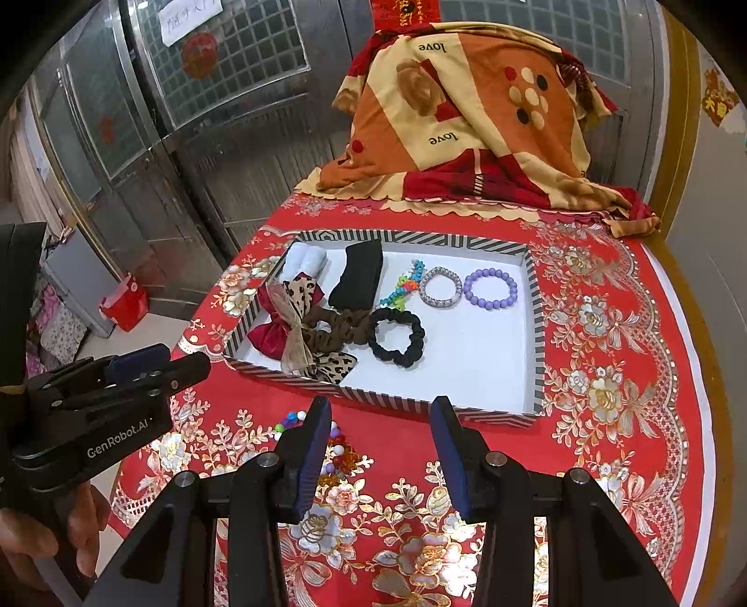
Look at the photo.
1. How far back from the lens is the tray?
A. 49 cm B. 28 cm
B. 28 cm
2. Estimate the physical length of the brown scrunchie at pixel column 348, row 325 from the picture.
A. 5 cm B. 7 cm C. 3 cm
B. 7 cm
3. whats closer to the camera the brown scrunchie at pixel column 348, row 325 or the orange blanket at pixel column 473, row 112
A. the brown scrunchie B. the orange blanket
A. the brown scrunchie
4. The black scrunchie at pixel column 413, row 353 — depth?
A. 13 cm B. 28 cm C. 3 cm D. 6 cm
B. 28 cm
